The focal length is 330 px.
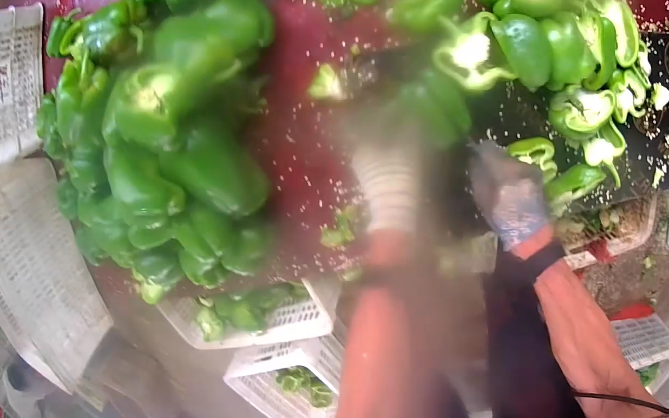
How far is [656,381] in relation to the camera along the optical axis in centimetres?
83.7

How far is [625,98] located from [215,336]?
0.971 metres

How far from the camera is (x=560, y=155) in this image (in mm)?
401

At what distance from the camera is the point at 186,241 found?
39.8cm

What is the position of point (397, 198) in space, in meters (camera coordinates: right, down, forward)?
(0.061, -0.010, 0.320)

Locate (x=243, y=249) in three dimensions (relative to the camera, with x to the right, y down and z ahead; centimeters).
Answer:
(-13.4, 5.8, 47.5)

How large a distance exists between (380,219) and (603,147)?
1.070ft

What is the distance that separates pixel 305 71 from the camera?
0.417 m

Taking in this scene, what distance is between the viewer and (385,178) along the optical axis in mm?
321

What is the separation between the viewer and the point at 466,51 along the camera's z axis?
32.3cm

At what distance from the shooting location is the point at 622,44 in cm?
26.8

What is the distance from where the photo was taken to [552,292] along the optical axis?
0.281 m

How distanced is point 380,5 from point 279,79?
0.165m

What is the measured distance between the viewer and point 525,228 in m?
0.307

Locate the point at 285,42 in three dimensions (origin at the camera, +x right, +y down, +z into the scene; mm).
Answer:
(-76, -221, 408)
